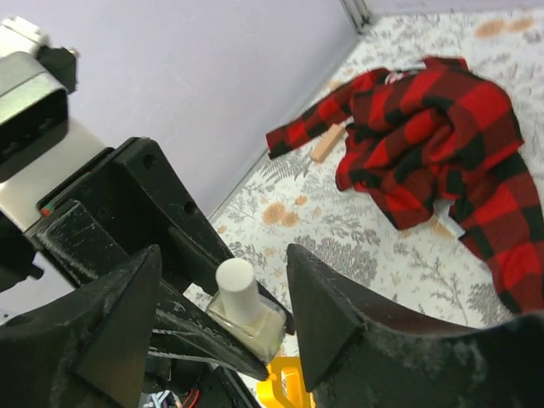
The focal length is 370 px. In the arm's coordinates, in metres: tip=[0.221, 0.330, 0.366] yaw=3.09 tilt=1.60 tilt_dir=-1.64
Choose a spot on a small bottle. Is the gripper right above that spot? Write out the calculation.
Small bottle: pixel (242, 310)
Where the gripper would land: (227, 257)
Gap right in the image ≈ -0.007 m, ignoring height (the point only appears right of the landing spot because of the viewpoint)
Gap up in the image ≈ -0.014 m
Image right, in the arm's axes = (cos(yaw), sin(yaw)) = (cos(3.09), sin(3.09)) = (-0.999, 0.052)
Image up, in the arm's axes = (-sin(yaw), cos(yaw)) = (-0.052, -0.999)
Move = gap right × image right + gap up × image up = -0.007 × (-0.999, 0.052) + (-0.014) × (-0.052, -0.999) = (0.008, 0.014) m
New position = tip + move = (0.221, 0.330) + (0.008, 0.014) = (0.229, 0.344) m
Distance to move = √(0.008² + 0.014²) = 0.016 m
Lined up (within 0.02 m)? 0.016 < 0.02, so yes
